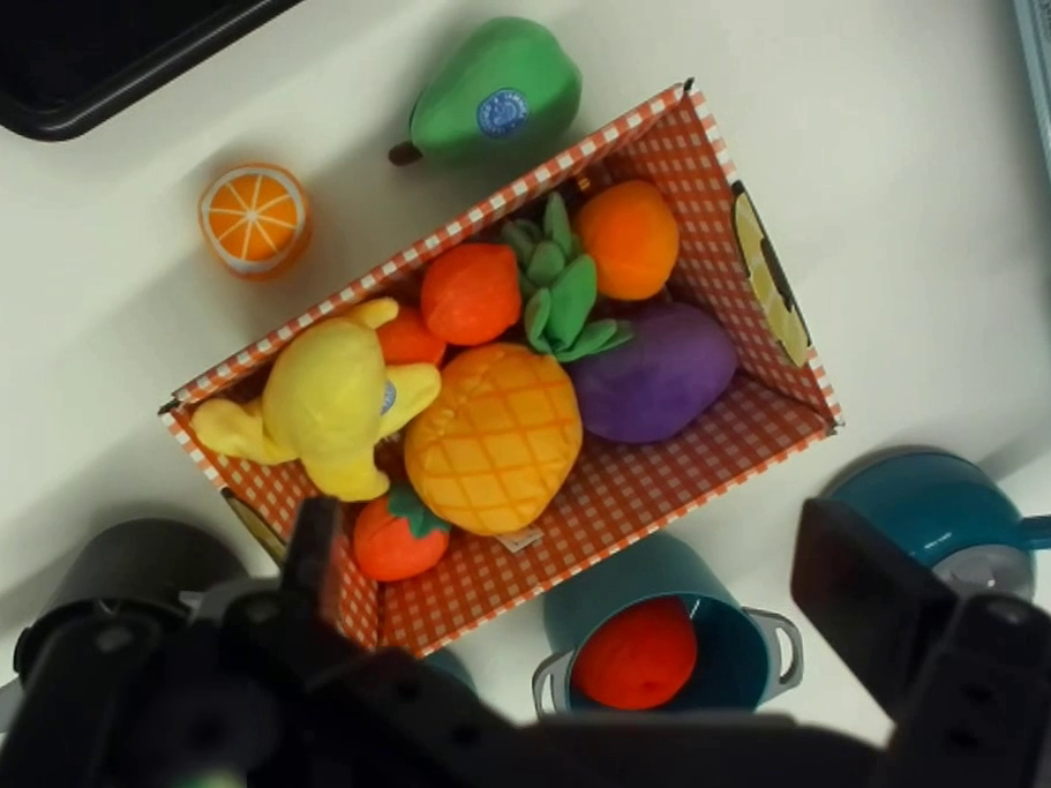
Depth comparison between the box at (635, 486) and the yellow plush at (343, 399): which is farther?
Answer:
box
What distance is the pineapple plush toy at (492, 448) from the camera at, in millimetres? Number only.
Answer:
400
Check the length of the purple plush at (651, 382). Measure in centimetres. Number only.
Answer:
8.2
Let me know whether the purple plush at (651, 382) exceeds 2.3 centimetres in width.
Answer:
yes
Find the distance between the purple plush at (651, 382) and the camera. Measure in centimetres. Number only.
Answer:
41.0
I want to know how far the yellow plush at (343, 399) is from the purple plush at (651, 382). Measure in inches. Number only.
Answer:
6.1
